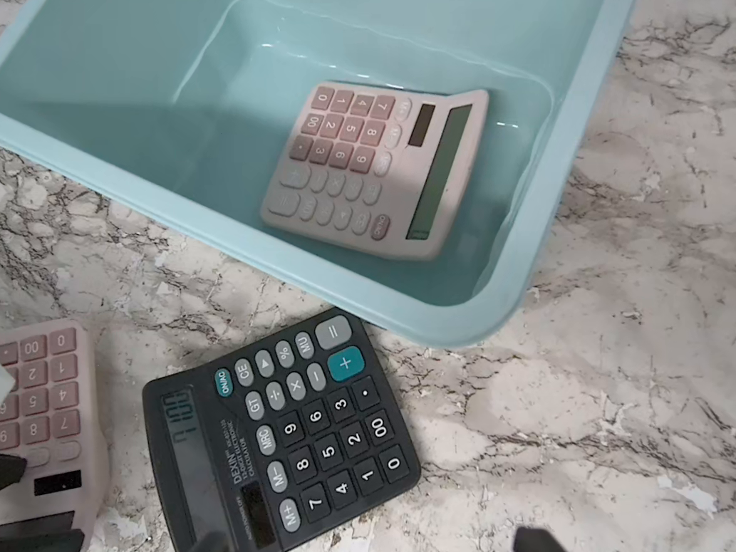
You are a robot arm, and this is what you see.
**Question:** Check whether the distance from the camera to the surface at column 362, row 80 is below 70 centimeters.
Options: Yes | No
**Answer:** Yes

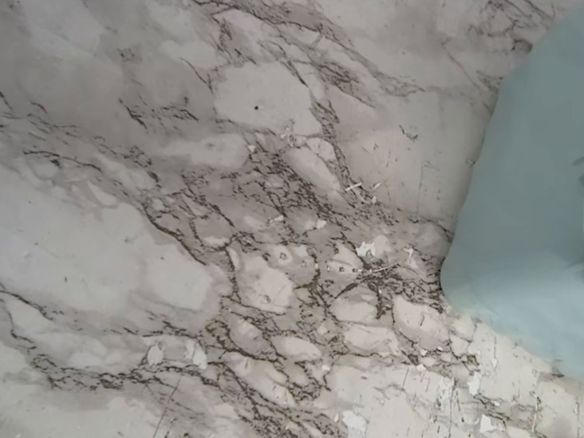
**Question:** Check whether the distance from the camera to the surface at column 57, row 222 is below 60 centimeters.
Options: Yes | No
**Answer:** Yes

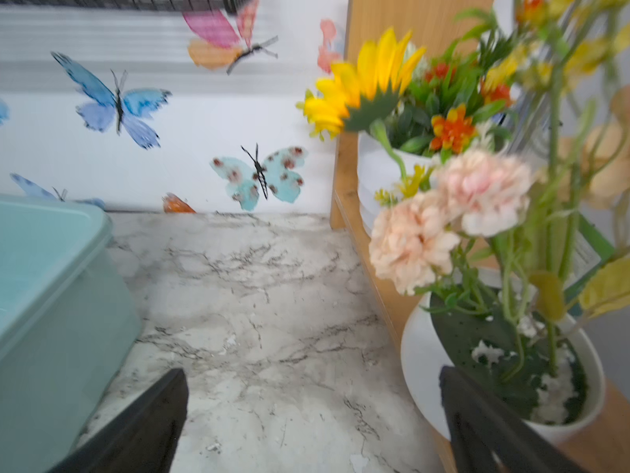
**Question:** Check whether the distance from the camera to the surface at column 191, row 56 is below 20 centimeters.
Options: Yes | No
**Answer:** No

